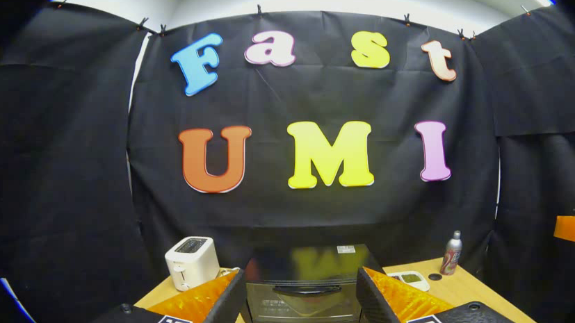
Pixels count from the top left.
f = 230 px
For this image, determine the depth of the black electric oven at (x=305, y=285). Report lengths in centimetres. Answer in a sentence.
The camera's distance to the black electric oven at (x=305, y=285) comes out to 35.9 cm.
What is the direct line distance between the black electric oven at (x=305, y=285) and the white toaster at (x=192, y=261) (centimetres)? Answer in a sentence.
The Euclidean distance from the black electric oven at (x=305, y=285) to the white toaster at (x=192, y=261) measures 34.8 cm.
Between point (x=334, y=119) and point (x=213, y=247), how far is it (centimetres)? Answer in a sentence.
A straight line from point (x=213, y=247) to point (x=334, y=119) would be 70.2 cm long.
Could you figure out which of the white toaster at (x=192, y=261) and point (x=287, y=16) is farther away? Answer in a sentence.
Between the white toaster at (x=192, y=261) and point (x=287, y=16), the one lying at greater depth is point (x=287, y=16).
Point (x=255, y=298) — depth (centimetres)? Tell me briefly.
Point (x=255, y=298) sits 37.4 cm from the camera.
